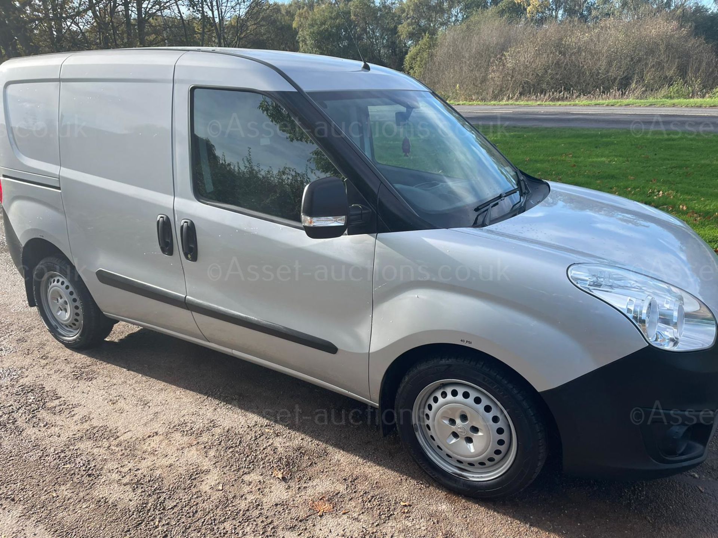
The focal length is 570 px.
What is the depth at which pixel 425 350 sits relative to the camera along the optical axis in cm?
269

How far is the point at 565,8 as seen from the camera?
50.7 meters

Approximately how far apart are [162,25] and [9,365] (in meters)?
23.1

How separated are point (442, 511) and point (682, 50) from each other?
26186 millimetres

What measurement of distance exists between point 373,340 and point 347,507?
0.80 meters

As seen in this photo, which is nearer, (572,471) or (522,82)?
(572,471)

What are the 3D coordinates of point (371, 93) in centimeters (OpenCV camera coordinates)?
(7, -101, 327)

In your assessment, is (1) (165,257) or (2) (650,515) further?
(1) (165,257)

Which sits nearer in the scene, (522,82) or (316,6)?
(522,82)

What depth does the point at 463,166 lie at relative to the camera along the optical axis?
3289 mm

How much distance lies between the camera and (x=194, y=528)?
2.56m

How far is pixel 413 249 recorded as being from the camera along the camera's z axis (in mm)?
2607

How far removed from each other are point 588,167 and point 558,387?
8169 millimetres

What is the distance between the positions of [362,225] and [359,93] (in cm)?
92

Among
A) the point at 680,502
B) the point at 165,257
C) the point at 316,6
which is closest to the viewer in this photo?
the point at 680,502

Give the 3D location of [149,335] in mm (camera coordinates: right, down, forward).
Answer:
(-1711, 544, 4621)

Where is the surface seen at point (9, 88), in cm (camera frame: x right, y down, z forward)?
(-248, -128, 403)

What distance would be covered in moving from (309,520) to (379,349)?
2.77ft

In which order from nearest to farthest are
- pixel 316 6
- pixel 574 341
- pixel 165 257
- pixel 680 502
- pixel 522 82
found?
pixel 574 341 < pixel 680 502 < pixel 165 257 < pixel 522 82 < pixel 316 6

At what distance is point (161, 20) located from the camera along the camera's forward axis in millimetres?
23594

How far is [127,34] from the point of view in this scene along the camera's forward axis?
2241 centimetres

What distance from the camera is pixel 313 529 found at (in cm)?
255

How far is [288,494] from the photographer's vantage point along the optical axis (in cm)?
278
